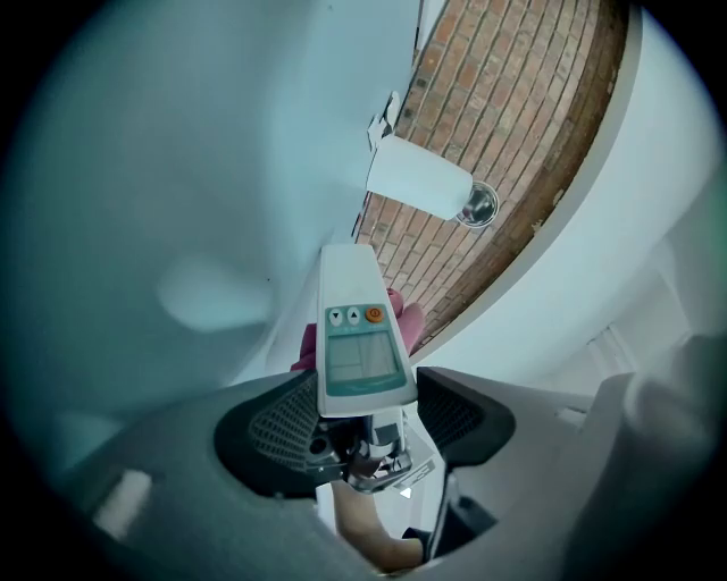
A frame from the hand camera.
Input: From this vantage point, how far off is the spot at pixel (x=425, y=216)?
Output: Approximately 605 millimeters.
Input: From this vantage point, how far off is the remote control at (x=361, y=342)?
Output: Approximately 97 millimeters.
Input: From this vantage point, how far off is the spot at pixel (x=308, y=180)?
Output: Approximately 94 millimeters.
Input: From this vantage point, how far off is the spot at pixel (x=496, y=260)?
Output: Approximately 667 millimeters.
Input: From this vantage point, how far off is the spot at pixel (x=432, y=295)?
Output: Approximately 863 millimeters.
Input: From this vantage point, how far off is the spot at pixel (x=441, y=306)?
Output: Approximately 907 millimeters.
